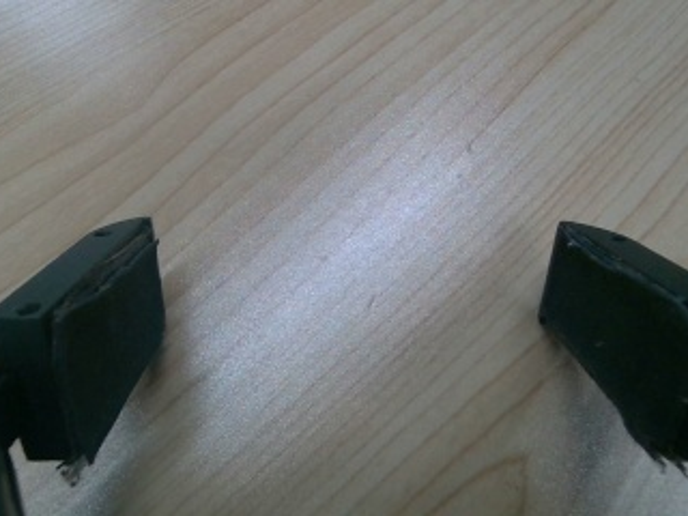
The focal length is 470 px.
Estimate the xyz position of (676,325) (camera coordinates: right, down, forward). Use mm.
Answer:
(46, 10, 67)

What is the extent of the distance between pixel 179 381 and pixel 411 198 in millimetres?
68

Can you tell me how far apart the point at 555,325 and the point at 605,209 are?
0.038m

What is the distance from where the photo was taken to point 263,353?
9.9cm

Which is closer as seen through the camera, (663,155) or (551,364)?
(551,364)

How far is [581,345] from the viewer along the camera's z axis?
0.086 meters

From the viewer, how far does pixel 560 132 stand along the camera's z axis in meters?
0.128

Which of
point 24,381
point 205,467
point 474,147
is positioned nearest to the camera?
point 24,381

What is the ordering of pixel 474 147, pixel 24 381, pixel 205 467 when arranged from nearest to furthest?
pixel 24 381, pixel 205 467, pixel 474 147

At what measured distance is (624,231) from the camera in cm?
11.7

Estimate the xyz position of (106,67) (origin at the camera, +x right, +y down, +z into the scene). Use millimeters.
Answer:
(-67, -53, 127)

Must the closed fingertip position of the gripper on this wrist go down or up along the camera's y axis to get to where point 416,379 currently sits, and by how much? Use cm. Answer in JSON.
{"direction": "down", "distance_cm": 2.3}

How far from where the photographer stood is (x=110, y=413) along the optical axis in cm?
7.2

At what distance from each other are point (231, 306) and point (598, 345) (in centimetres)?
7.2

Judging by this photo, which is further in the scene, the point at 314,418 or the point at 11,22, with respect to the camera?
the point at 11,22

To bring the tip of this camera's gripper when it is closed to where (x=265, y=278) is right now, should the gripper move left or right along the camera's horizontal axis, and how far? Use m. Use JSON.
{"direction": "left", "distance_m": 0.023}

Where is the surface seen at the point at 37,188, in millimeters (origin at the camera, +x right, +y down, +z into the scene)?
(-75, -17, 110)

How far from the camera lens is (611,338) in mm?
79

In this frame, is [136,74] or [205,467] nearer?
[205,467]

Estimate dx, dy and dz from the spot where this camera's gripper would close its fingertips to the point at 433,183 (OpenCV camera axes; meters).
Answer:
(0.018, -0.021, 0.007)

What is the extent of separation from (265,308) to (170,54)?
0.266 ft

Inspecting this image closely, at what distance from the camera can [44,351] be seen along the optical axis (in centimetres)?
5.9

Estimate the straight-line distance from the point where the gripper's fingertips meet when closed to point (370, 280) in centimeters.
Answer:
0.6

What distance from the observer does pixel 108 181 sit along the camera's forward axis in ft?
0.369

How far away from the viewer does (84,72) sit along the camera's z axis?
0.413 feet

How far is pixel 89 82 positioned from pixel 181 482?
4.17 inches

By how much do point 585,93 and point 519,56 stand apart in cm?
2.1
